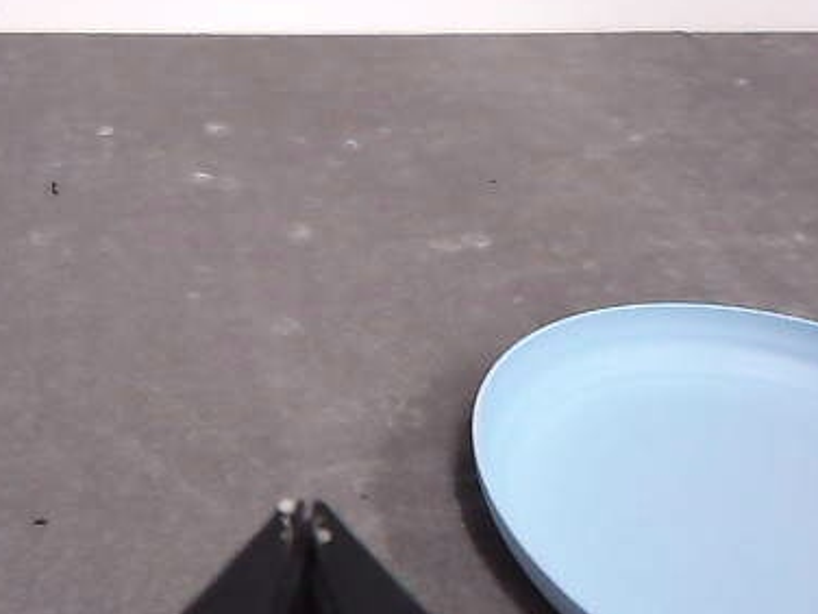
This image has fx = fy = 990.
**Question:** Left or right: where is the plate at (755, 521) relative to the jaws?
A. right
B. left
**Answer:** A.

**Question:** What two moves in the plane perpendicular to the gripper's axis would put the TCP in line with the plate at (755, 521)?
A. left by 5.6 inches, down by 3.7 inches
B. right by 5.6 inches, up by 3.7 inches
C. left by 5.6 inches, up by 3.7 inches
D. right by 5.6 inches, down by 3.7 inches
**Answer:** D.

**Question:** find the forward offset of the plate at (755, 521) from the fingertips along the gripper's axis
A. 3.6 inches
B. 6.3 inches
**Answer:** B.

